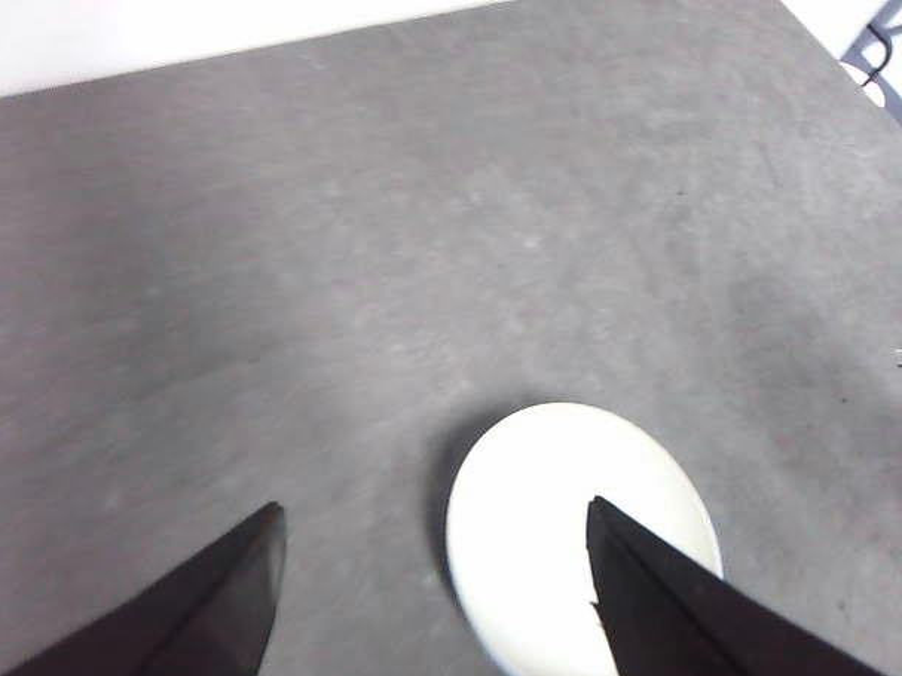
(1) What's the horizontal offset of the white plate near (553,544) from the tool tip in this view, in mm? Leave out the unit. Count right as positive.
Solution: +80
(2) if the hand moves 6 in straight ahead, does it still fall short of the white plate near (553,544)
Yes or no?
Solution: Yes.
